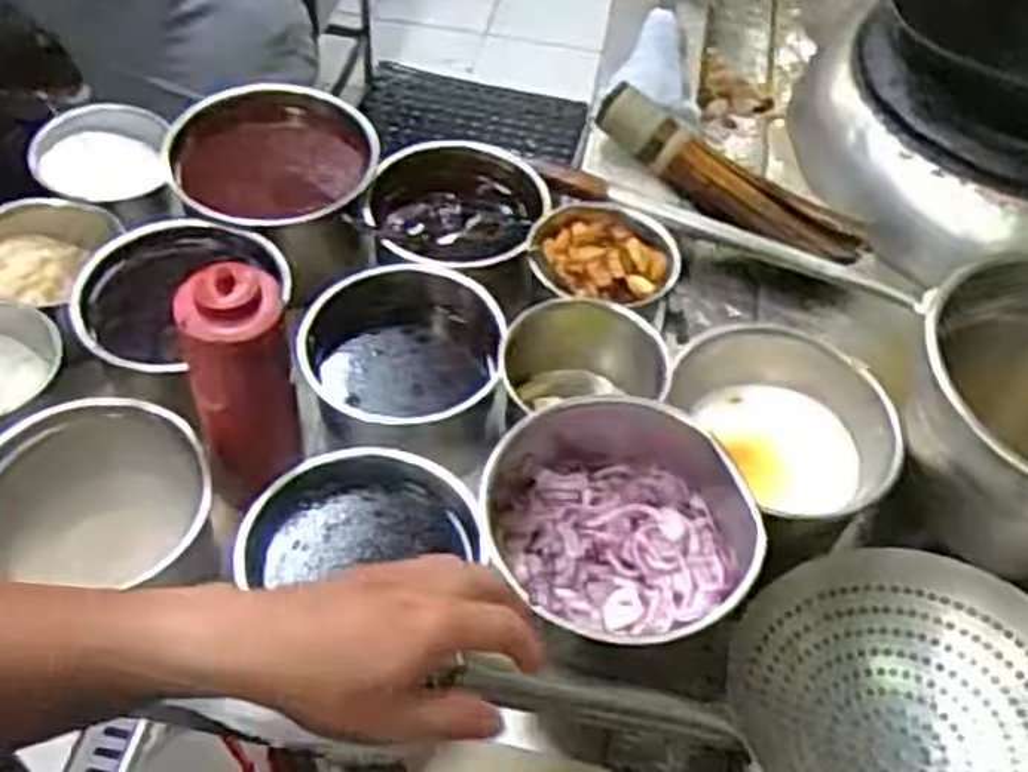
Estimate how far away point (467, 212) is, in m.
0.905
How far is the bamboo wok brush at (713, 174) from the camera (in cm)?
101.7
